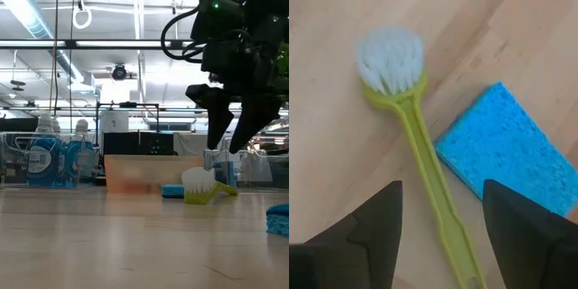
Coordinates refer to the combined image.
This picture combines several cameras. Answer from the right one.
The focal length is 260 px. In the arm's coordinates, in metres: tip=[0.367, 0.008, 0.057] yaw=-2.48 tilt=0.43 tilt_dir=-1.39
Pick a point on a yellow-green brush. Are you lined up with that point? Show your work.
Yellow-green brush: pixel (410, 136)
Spot straight below the gripper: (421, 178)
Gap right in the image ≈ -0.007 m
Gap up in the image ≈ 0.025 m
Image right, in the arm's axes = (cos(yaw), sin(yaw)) = (cos(-2.48), sin(-2.48)) = (-0.789, -0.614)
Image up, in the arm's axes = (-sin(yaw), cos(yaw)) = (0.614, -0.789)
Move = gap right · image right + gap up · image up = -0.007 · (-0.789, -0.614) + 0.025 · (0.614, -0.789) = (0.021, -0.015) m
New position = tip + move = (0.367, 0.008) + (0.021, -0.015) = (0.388, -0.007) m
Distance to move = √(0.021² + (-0.015)²) = 0.026 m
Lined up (within 0.02 m)? 0.026 ≥ 0.02, so no
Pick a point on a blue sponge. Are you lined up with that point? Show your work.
Blue sponge: pixel (510, 172)
Spot straight below the gripper: (421, 178)
Gap right in the image ≈ 0.062 m
Gap up in the image ≈ 0.002 m
Image right, in the arm's axes = (cos(yaw), sin(yaw)) = (cos(-2.48), sin(-2.48)) = (-0.789, -0.614)
Image up, in the arm's axes = (-sin(yaw), cos(yaw)) = (0.614, -0.789)
Move = gap right · image right + gap up · image up = 0.062 · (-0.789, -0.614) + 0.002 · (0.614, -0.789) = (-0.048, -0.040) m
New position = tip + move = (0.367, 0.008) + (-0.048, -0.040) = (0.319, -0.032) m
Distance to move = √((-0.048)² + (-0.040)²) = 0.062 m
Lined up (within 0.02 m)? 0.062 ≥ 0.02, so no
